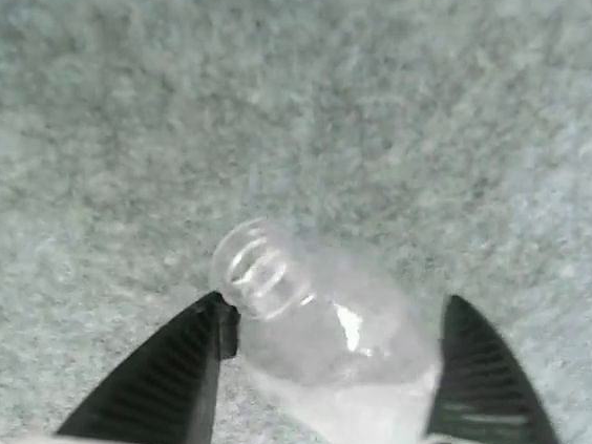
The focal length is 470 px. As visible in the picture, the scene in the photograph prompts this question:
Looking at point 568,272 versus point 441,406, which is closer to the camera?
point 441,406

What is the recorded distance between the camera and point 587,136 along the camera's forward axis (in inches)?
4.47

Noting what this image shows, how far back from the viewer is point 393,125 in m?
0.105

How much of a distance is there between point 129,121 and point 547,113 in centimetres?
9.2

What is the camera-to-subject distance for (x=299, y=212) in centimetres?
11.7

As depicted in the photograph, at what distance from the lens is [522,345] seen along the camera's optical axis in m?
0.165

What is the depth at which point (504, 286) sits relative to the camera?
144 mm

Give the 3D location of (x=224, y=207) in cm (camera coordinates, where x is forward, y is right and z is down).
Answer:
(11.3, -1.7, -0.4)

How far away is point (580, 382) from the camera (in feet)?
0.607

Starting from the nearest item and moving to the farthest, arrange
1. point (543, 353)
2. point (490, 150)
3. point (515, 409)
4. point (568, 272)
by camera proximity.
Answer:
point (515, 409)
point (490, 150)
point (568, 272)
point (543, 353)

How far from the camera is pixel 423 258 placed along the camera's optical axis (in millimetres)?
133

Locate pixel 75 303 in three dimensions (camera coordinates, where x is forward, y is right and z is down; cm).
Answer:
(12.5, -5.8, 2.2)

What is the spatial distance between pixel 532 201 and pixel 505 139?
0.90 inches

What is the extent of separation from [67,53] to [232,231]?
0.171 ft

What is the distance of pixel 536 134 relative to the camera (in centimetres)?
11.1

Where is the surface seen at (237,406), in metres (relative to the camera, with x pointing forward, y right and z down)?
(0.166, -0.020, 0.065)

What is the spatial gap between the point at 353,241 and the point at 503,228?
4.1cm

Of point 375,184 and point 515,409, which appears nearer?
point 515,409

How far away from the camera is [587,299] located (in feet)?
0.501

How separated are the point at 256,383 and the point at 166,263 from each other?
0.056 metres

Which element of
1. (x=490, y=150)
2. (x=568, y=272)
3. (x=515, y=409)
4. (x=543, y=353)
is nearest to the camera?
(x=515, y=409)

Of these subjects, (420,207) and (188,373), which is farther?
(420,207)

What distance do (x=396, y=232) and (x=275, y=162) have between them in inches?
1.55
